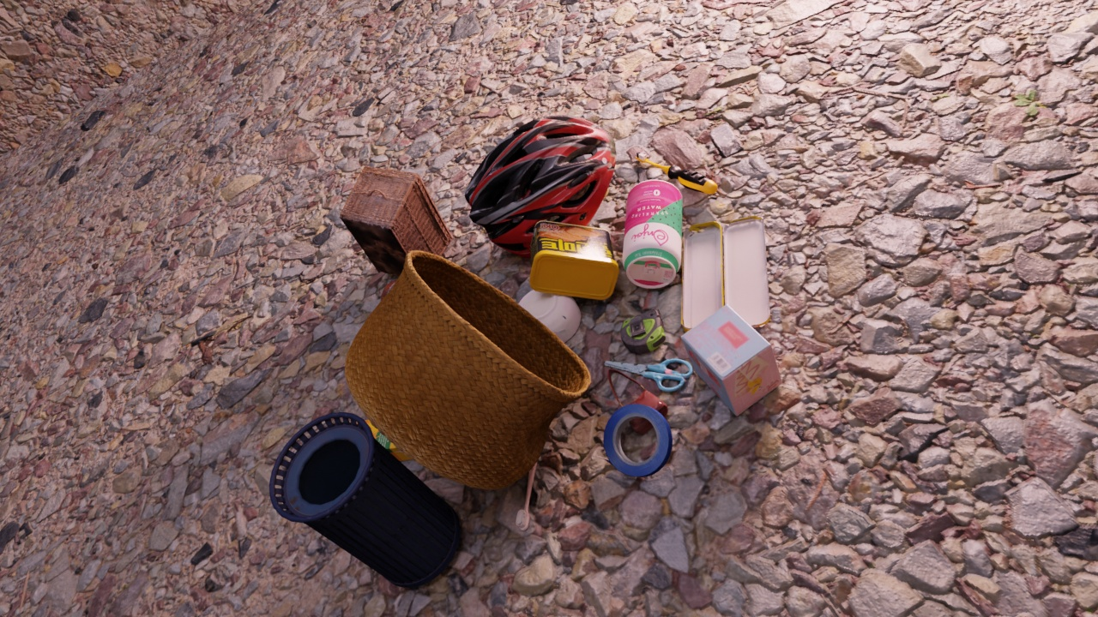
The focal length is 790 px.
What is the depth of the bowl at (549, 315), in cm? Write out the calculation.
Endpoints: (527, 292), (575, 333)
Actual span ~ 9.8 cm
Span in the image = sqrt((575 - 527)**2 + (333 - 292)**2) = 63 px
Depth = focal length * actual span / span in the image = 790 * 9.8 / 63 = 122.9 cm
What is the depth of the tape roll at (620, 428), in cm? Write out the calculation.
Endpoints: (637, 403), (637, 477)
Actual span ~ 9.6 cm
Span in the image = 477 - 403 = 74 px
Depth = focal length * actual span / span in the image = 790 * 9.6 / 74 = 102.5 cm
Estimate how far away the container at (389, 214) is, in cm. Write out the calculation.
Endpoints: (363, 169), (441, 254)
Actual span ~ 20.6 cm
Span in the image = sqrt((441 - 363)**2 + (254 - 169)**2) = 115 px
Depth = focal length * actual span / span in the image = 790 * 20.6 / 115 = 141.5 cm
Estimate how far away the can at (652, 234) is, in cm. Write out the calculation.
Endpoints: (651, 179), (650, 289)
Actual span ~ 17.1 cm
Span in the image = sqrt((651 - 650)**2 + (289 - 179)**2) = 110 px
Depth = focal length * actual span / span in the image = 790 * 17.1 / 110 = 122.8 cm
